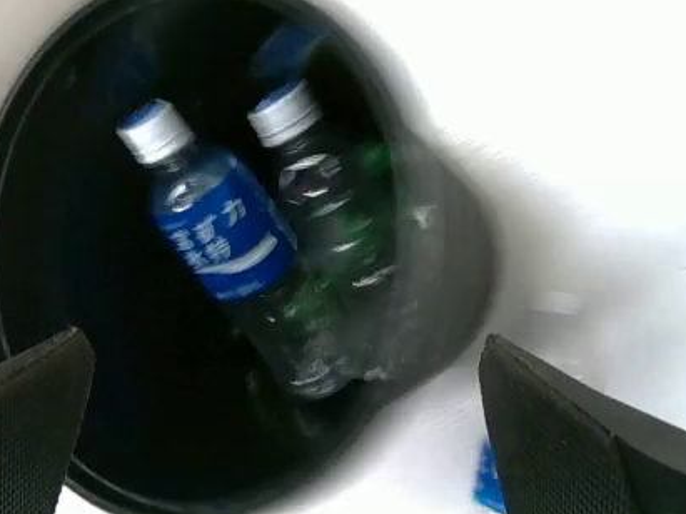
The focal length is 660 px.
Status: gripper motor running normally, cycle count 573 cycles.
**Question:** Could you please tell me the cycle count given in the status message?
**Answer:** The cycle count is 573 cycles.

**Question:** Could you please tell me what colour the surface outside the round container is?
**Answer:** The surface outside the container is white.

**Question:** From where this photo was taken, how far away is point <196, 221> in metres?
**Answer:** 0.353 meters.

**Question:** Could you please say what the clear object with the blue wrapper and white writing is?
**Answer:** It is a plastic drink bottle.

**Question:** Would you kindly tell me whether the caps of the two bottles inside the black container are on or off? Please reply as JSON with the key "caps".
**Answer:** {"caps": "on"}

